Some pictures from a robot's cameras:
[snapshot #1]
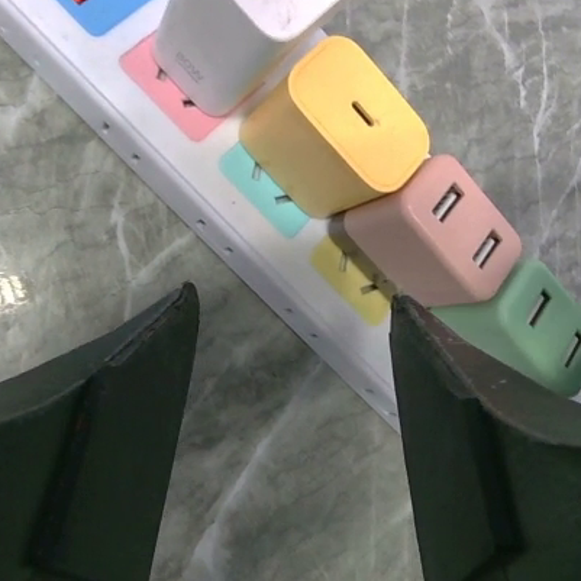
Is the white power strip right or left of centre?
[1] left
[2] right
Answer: [1]
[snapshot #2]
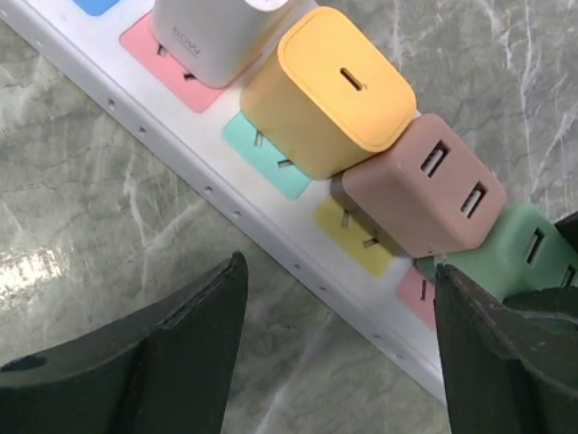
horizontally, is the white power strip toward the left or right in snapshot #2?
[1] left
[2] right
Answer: [2]
